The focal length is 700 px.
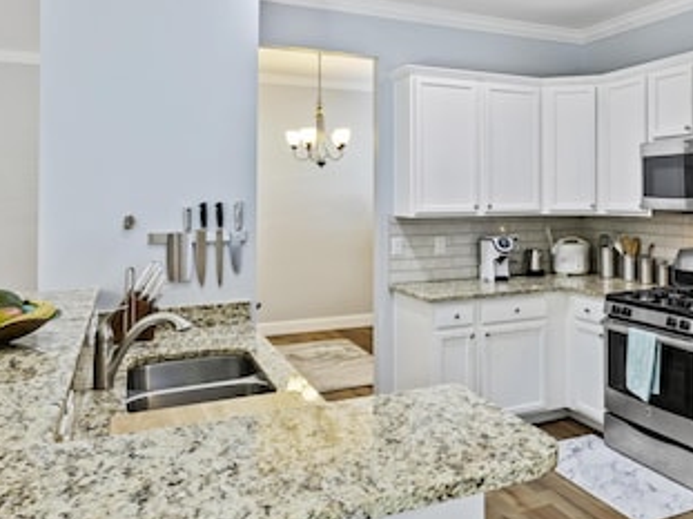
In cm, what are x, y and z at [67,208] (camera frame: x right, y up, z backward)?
(-110, 22, -312)

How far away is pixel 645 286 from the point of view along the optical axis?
409 cm

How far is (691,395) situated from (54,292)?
2813mm

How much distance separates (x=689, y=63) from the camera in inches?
139

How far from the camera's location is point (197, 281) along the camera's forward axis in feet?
10.9

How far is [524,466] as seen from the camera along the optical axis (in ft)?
3.30

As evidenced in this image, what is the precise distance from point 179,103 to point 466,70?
2.10 m

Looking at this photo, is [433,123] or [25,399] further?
[433,123]

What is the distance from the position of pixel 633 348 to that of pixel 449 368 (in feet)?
3.56

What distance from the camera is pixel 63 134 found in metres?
3.09

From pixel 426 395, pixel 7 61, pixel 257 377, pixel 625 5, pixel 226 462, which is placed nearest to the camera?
pixel 226 462

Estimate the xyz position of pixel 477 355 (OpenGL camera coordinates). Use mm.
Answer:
(796, -569, -4120)

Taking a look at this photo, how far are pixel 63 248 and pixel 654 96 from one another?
3.15 meters

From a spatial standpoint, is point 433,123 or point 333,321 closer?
point 433,123

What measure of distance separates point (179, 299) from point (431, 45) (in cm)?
235

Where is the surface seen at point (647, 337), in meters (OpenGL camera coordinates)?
(1.53, -0.41, -3.37)

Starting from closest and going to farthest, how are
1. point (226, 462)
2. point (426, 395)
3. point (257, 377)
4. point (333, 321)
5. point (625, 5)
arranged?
point (226, 462), point (426, 395), point (257, 377), point (625, 5), point (333, 321)

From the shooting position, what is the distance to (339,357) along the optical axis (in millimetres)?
6661

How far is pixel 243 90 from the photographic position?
3263mm

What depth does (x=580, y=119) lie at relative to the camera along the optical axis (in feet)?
14.2

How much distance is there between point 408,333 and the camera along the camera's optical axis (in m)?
4.36

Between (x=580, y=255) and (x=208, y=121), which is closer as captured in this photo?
(x=208, y=121)

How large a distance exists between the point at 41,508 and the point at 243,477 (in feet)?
0.75
